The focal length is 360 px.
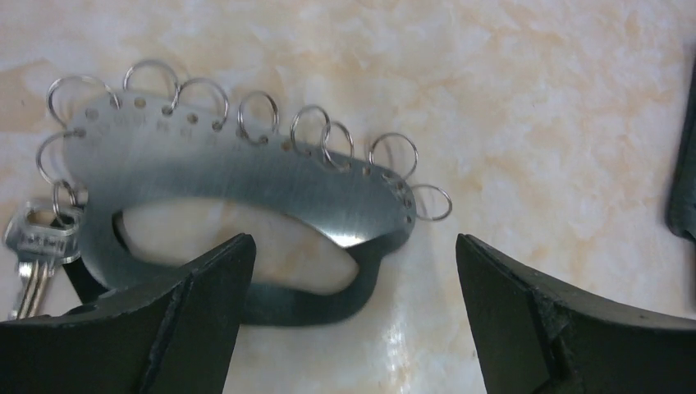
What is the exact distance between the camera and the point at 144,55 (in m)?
0.149

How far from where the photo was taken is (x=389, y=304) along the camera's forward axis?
170 millimetres

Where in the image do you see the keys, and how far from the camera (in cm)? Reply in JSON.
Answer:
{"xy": [37, 246], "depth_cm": 13.0}

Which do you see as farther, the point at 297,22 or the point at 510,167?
the point at 510,167

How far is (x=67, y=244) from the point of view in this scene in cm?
13.3

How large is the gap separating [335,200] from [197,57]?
0.288ft

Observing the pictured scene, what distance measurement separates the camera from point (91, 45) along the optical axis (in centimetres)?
14.3

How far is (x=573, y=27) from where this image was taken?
0.226 meters

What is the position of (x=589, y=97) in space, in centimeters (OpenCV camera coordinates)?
(15.1, -6.4, 22.4)

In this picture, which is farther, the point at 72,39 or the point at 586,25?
the point at 586,25

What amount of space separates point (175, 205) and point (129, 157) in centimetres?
2.6

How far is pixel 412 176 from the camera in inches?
7.10

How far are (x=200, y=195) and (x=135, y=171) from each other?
27 millimetres

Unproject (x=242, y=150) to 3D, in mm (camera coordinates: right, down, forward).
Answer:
(-49, -21, 156)

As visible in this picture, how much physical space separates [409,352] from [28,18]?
0.215 meters

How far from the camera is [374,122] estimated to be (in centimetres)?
17.7

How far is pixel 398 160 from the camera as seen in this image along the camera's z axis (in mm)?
179

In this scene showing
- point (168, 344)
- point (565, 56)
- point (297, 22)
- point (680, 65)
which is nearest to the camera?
point (168, 344)

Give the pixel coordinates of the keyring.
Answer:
[238,193]
